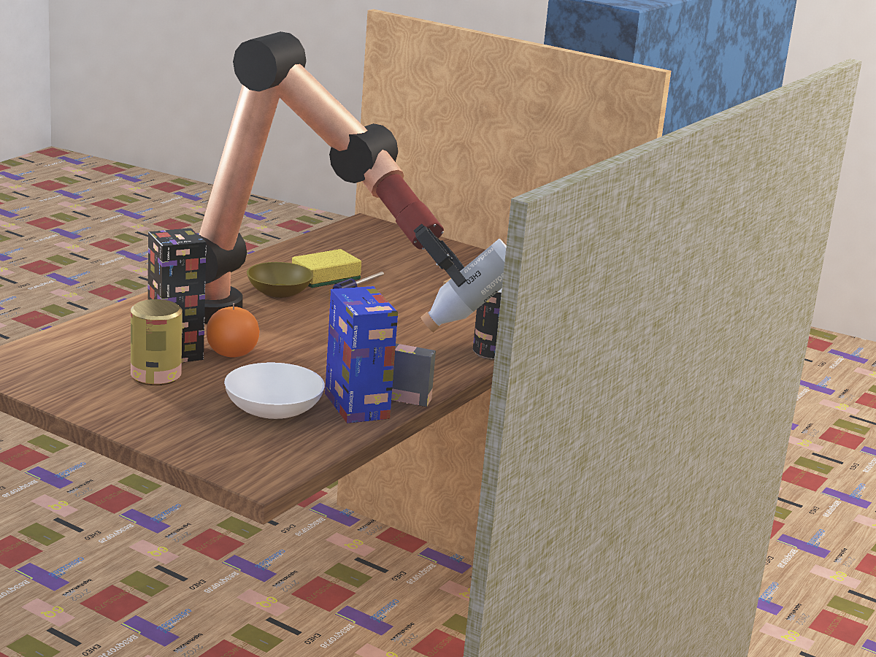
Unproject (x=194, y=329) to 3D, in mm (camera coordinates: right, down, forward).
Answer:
(-368, 2, 2238)

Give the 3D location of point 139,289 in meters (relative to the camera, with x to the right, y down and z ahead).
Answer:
(-0.874, -0.114, 4.325)

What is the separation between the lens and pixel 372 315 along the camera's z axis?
80.79 inches

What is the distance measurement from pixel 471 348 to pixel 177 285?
1.615 ft

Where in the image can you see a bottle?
(471,290)

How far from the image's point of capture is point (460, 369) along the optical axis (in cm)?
231.0

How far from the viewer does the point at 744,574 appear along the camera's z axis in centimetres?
262.1

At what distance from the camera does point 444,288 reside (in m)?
2.194

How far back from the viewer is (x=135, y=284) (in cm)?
436.0

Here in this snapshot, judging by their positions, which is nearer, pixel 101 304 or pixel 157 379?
pixel 157 379

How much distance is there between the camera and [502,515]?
1.679m

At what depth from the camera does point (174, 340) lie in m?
2.152

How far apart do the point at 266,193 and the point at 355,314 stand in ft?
10.670

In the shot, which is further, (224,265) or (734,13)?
(734,13)

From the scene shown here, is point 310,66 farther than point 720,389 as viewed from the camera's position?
Yes

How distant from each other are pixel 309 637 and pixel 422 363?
850 mm

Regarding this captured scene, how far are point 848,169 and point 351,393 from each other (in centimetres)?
262.6

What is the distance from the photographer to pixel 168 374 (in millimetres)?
2166
